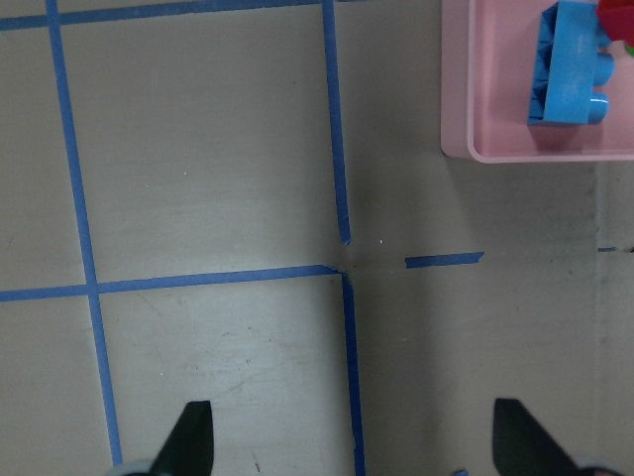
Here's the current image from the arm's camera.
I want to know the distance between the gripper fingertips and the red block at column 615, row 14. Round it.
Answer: Estimated at 39 centimetres.
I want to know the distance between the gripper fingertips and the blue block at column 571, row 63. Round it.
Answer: Estimated at 36 centimetres.
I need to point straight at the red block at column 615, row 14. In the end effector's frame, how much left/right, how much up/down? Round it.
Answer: Move the gripper 23 centimetres to the right and 22 centimetres up.
